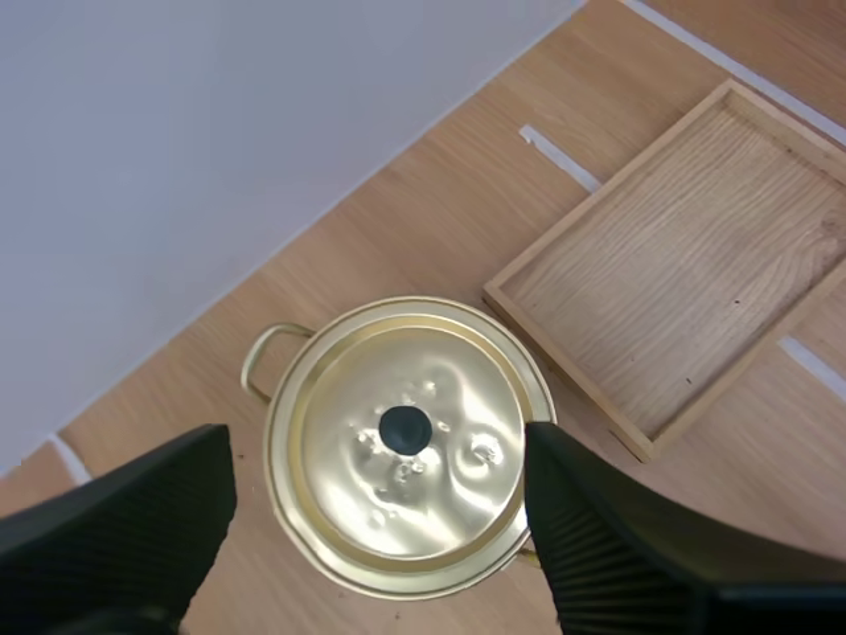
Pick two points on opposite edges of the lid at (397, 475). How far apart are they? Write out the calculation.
Actual span ≈ 17.0 cm
Endpoints: (371, 594), (438, 299)
Apparent span = √((438 − 371)² + (594 − 299)²) = 303 px
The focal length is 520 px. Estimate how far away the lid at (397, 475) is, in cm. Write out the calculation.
Distance = focal length × actual span / apparent span = 520 × 17.0 / 303 = 29.2 cm
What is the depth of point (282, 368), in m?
0.397
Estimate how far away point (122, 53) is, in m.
0.237
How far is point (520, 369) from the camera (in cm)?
30.2
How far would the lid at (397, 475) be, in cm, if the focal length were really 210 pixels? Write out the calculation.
Distance = focal length × actual span / apparent span = 210 × 17.0 / 303 = 11.8 cm
